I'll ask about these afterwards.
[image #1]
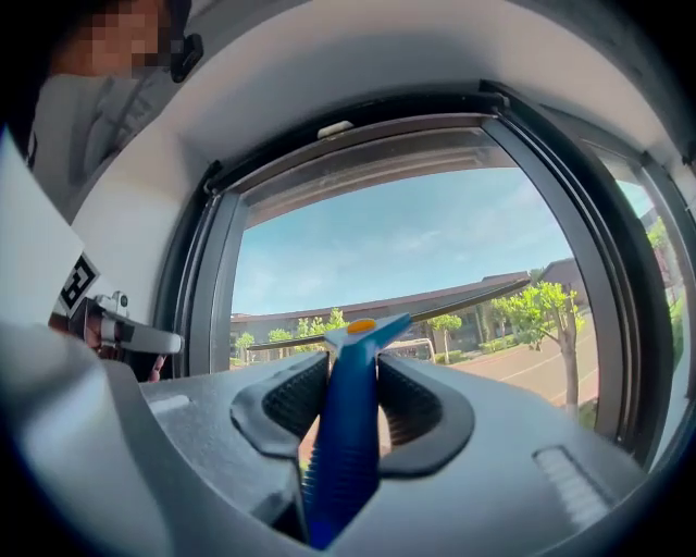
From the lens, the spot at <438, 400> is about 5 centimeters away.
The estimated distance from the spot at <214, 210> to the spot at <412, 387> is 62 centimeters.
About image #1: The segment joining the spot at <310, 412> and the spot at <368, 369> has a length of 4 centimeters.
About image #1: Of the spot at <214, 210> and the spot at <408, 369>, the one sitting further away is the spot at <214, 210>.
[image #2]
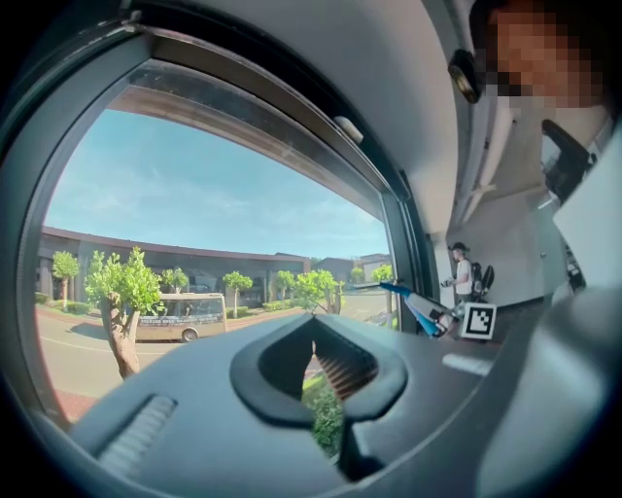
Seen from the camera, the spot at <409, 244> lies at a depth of 47 centimeters.
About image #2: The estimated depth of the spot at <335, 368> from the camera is 8 centimeters.
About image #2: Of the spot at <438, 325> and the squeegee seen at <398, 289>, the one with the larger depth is the squeegee seen at <398, 289>.
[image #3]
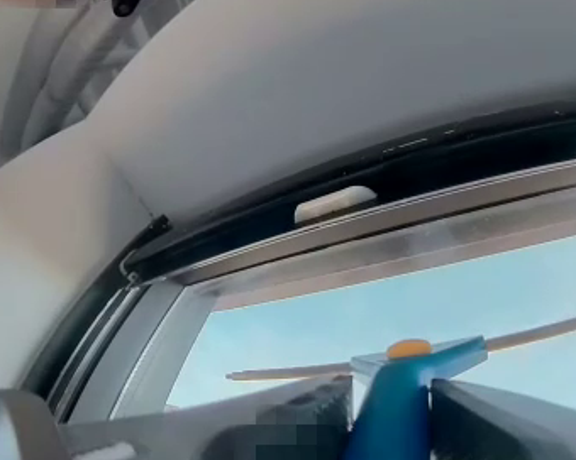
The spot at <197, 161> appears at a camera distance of 44 centimeters.
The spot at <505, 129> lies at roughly 14 centimeters from the camera.
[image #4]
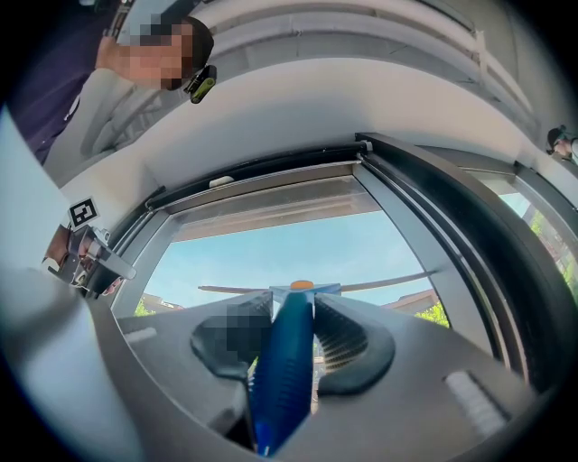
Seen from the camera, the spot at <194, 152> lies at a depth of 41 centimeters.
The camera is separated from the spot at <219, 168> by 46 centimeters.
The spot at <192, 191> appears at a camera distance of 36 centimeters.
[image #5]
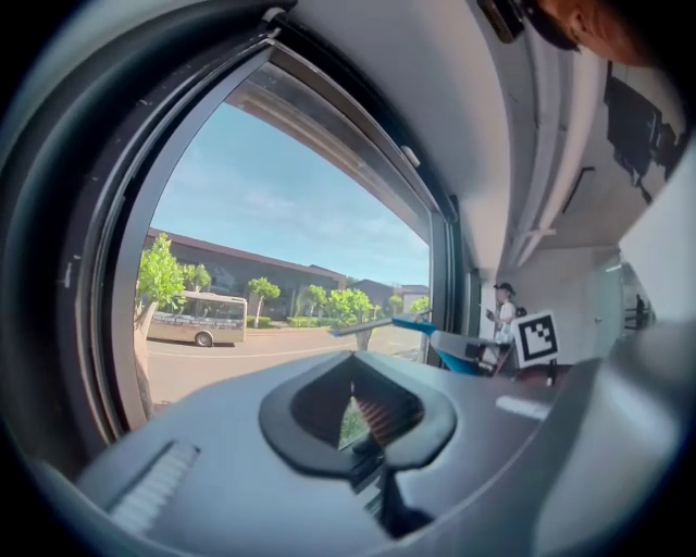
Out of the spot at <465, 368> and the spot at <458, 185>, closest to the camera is the spot at <465, 368>.
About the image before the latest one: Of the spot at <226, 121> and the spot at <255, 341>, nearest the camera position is the spot at <255, 341>.
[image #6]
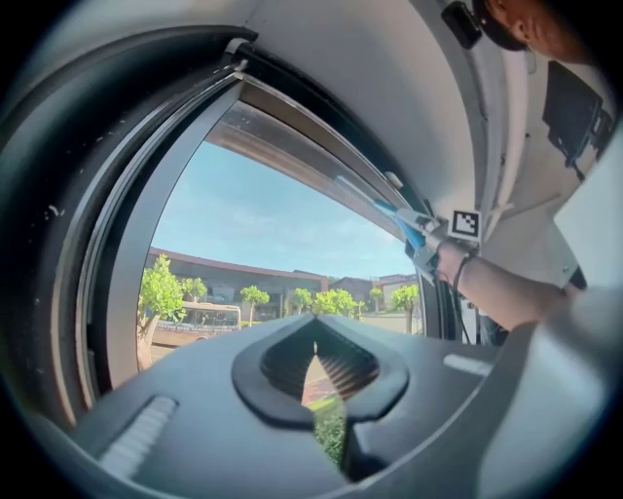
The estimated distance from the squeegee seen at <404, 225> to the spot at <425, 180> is 38 centimeters.
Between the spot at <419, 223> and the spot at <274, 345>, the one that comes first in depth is the spot at <274, 345>.
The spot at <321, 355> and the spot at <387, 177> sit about 36 centimeters from each other.
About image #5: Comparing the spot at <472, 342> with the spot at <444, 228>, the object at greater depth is the spot at <444, 228>.
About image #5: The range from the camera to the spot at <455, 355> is 21 centimeters.
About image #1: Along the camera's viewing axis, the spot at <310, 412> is 7 centimeters out.
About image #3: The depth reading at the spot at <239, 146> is 40 centimeters.
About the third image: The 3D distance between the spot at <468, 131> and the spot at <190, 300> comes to 52 centimeters.
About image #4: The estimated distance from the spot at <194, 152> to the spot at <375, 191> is 61 centimeters.
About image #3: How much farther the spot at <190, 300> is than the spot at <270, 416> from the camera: 45 centimeters.
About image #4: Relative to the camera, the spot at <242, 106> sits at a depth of 32 centimeters.
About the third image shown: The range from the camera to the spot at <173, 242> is 36 centimeters.
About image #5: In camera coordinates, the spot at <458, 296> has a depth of 51 centimeters.
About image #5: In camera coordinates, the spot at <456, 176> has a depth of 52 centimeters.
